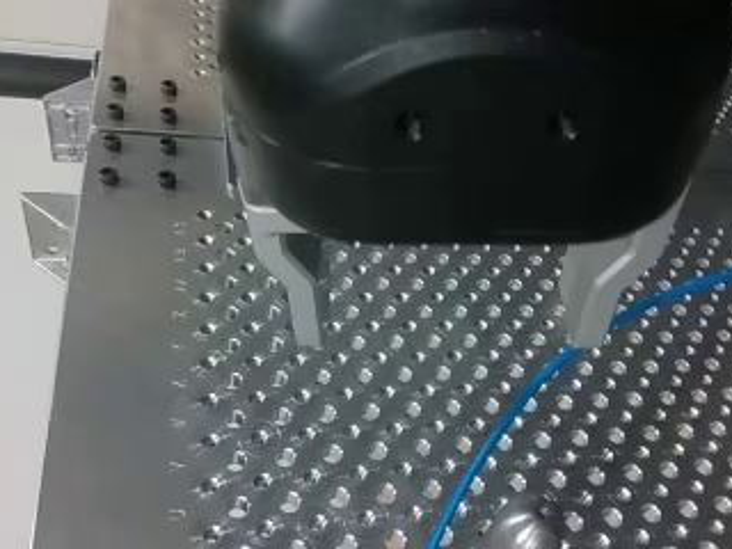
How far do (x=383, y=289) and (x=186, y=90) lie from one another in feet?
0.65

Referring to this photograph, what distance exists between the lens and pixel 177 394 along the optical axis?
0.30 meters

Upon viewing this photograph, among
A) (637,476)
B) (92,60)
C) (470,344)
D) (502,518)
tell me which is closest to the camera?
(502,518)

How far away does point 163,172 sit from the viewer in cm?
39.7

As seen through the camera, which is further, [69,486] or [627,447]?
[627,447]

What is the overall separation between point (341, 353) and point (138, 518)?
116 millimetres

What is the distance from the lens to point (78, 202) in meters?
0.38

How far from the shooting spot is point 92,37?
0.51 m

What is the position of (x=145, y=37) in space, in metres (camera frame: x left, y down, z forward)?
(0.152, -0.163, 0.494)

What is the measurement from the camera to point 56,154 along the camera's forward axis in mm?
472

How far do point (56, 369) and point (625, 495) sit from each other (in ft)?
0.85

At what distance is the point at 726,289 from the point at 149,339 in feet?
1.12

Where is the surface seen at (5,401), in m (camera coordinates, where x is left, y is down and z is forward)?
(0.163, 0.058, 0.322)

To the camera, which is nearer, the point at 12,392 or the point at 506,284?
the point at 12,392

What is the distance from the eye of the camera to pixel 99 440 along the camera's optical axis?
28.4 cm

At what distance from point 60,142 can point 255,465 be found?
0.29 metres

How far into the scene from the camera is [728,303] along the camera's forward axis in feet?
1.37

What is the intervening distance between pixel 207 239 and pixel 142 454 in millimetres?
129

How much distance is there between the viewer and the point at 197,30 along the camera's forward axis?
1.687 feet

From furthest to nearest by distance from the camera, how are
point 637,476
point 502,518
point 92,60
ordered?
1. point 92,60
2. point 637,476
3. point 502,518

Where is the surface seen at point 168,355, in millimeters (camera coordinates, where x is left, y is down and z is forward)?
(89, 37, 318)

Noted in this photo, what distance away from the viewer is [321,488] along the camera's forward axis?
0.29 m

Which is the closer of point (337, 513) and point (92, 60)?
point (337, 513)
